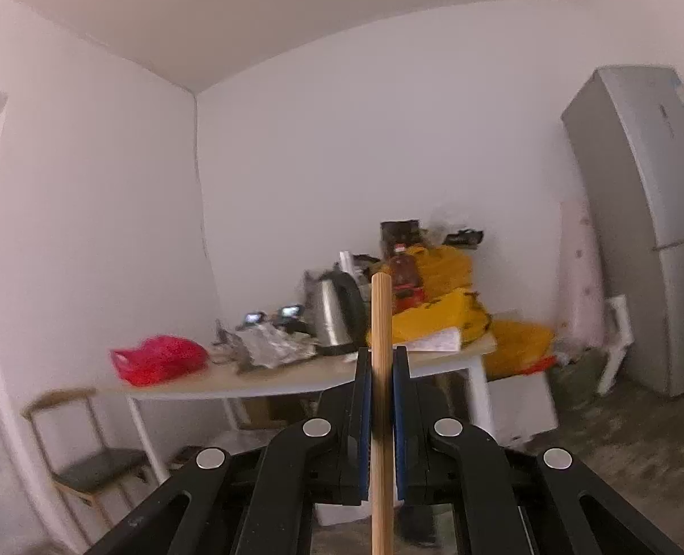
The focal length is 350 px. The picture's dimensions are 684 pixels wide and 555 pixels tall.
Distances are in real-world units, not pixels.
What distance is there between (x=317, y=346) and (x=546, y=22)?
8.215 ft

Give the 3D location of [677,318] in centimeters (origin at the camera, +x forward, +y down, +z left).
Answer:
(97.6, 18.8, -143.3)

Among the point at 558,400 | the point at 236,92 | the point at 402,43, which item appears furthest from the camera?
the point at 236,92

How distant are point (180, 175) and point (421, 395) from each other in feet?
8.437

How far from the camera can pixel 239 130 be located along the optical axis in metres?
2.308

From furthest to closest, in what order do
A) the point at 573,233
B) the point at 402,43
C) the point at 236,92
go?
1. the point at 236,92
2. the point at 402,43
3. the point at 573,233

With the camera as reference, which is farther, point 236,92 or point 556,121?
point 236,92

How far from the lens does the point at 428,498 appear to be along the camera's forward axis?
0.202 feet

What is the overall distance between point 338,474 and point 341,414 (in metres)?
0.021

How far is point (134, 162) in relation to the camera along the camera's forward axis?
1815mm

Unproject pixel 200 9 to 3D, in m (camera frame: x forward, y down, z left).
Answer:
(1.554, -1.627, 0.942)

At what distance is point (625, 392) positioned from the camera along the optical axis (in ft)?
4.213

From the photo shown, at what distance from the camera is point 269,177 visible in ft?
7.264

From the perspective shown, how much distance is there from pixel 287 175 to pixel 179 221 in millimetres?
806

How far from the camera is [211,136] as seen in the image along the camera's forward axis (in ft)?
7.855

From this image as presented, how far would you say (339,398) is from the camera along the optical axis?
0.093m

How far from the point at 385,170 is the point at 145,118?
1.665 m

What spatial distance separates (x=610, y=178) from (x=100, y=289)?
260.4 centimetres

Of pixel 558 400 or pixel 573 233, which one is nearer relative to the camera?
pixel 558 400

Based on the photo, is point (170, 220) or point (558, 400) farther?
point (170, 220)

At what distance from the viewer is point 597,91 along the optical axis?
113.6 cm

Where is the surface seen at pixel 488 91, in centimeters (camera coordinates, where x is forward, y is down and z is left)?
(176.5, -113.9, -85.5)

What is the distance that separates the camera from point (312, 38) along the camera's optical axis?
2.115m
